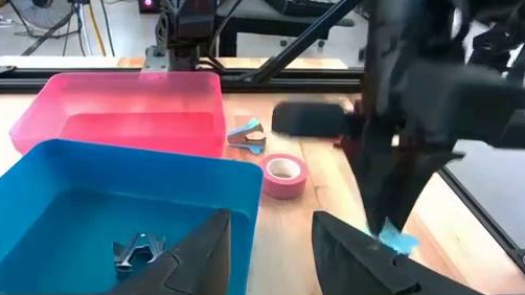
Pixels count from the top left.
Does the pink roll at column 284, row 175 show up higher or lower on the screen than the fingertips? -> higher
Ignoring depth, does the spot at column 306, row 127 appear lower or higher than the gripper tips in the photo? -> higher
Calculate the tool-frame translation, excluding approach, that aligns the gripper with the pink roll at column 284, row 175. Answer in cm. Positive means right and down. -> (4.7, 11.1)
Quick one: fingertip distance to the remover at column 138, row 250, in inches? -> 9.9
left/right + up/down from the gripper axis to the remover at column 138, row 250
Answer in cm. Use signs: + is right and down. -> (-11.0, 13.4)
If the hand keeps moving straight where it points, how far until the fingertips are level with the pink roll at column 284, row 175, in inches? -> 12.8
